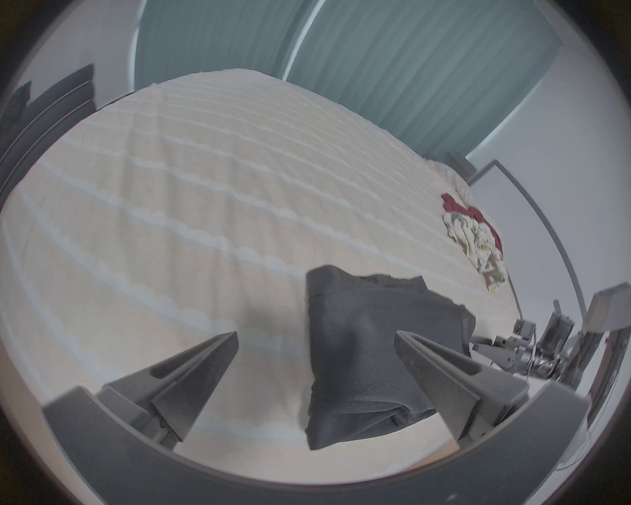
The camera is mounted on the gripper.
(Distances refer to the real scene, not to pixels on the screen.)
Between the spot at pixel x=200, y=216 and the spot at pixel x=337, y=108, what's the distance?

98 cm

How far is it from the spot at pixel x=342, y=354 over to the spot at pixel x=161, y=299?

16 cm

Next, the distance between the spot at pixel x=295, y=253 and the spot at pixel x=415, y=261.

24 cm

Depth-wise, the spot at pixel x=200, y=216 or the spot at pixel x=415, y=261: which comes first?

the spot at pixel x=200, y=216

